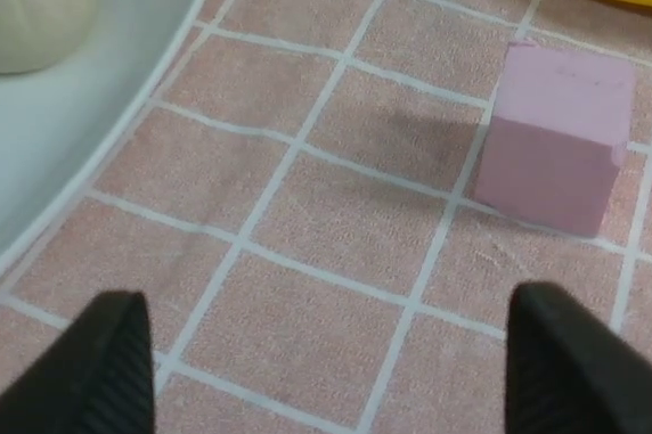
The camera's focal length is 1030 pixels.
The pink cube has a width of 34 mm.
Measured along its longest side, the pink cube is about 48 mm.
